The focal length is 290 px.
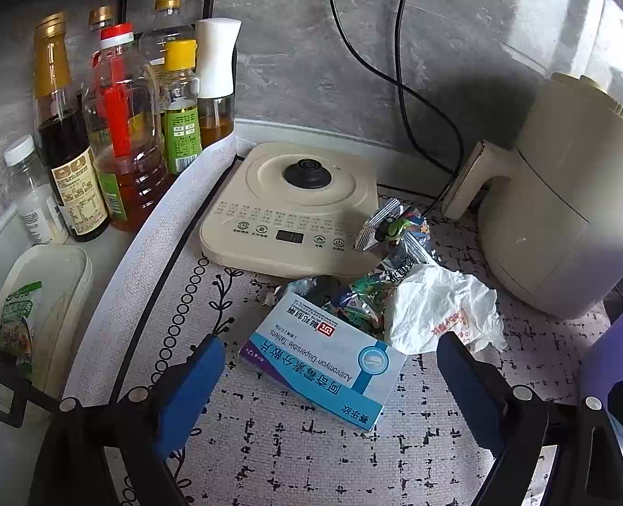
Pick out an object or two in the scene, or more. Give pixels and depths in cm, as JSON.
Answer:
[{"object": "crumpled white plastic bag", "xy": [441, 308], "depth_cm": 20.0}, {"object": "blue-and-white medicine box", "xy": [325, 360], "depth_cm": 18.3}]

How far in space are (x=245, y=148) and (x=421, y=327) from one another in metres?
0.341

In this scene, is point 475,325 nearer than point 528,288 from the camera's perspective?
Yes

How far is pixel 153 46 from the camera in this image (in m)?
0.239

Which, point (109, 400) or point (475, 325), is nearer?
point (109, 400)

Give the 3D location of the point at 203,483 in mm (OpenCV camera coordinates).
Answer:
(-73, 148, 130)

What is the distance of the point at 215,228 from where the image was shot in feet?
0.827

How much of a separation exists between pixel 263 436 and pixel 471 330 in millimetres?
182

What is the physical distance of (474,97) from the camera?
306mm

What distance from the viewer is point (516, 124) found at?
0.313m

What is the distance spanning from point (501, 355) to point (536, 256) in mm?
110

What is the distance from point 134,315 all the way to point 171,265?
0.063m

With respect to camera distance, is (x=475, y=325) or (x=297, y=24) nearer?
(x=475, y=325)

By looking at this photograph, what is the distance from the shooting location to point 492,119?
320mm

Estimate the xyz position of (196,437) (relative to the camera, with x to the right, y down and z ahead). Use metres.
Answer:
(-0.080, 0.124, 0.153)

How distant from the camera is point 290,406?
0.179 meters

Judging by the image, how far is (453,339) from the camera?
0.320 feet

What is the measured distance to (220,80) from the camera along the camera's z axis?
0.284 meters
